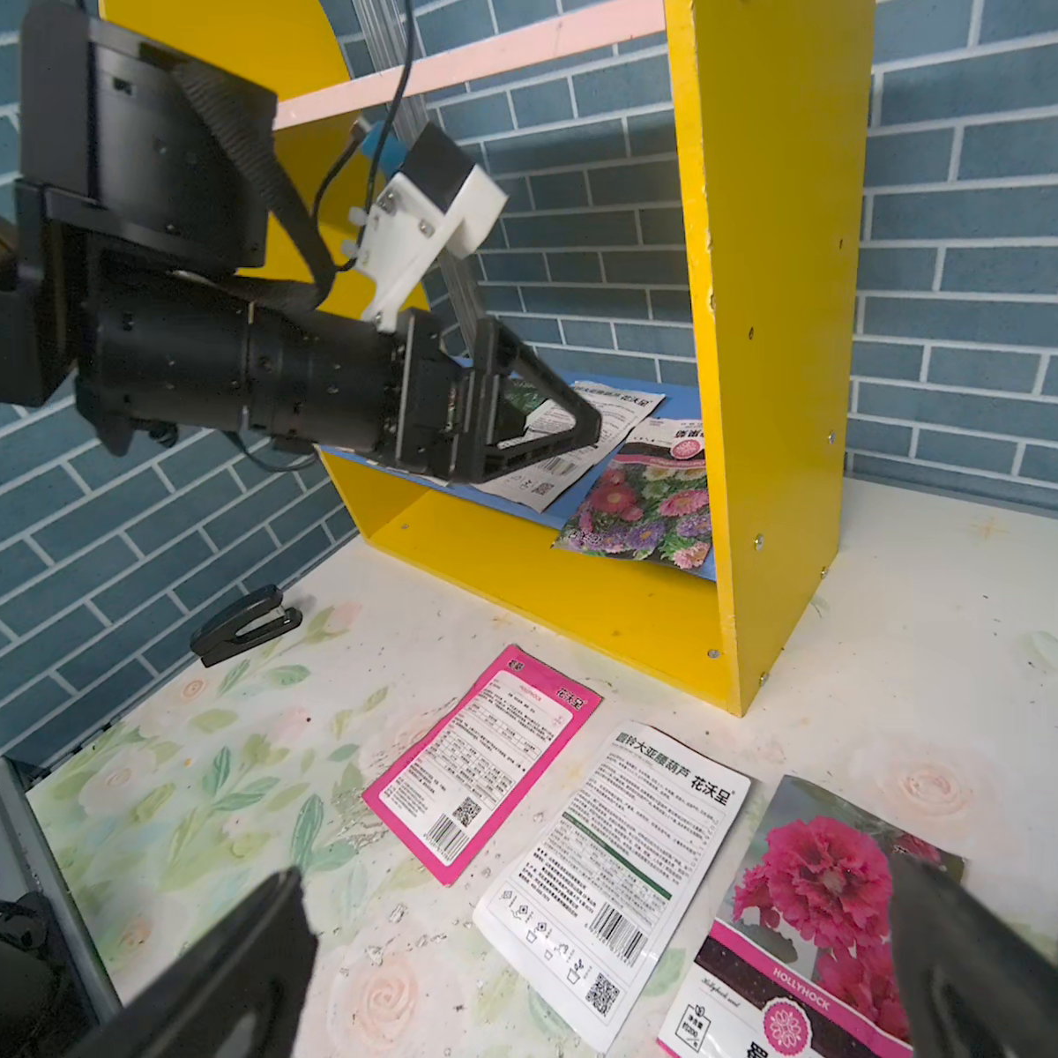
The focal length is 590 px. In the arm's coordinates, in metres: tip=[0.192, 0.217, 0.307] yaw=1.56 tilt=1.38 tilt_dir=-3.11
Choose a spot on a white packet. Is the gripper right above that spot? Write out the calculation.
White packet: pixel (584, 909)
Where the gripper would land: below the picture
Error right in the picture ≈ -0.064 m
Error up in the picture ≈ 0.124 m
Picture right, in the arm's axes = (cos(yaw), sin(yaw)) = (cos(1.56), sin(1.56)) = (0.011, 1.000)
Picture up, in the arm's axes = (-sin(yaw), cos(yaw)) = (-1.000, 0.011)
Move = error right × picture right + error up × picture up = -0.064 × (0.011, 1.000) + 0.124 × (-1.000, 0.011) = (-0.125, -0.063) m
Goal = tip + move = (0.192, 0.217) + (-0.125, -0.063) = (0.067, 0.154) m
Distance to move = √((-0.125)² + (-0.063)²) = 0.140 m
Lined up (within 0.02 m)? 0.140 ≥ 0.02, so no
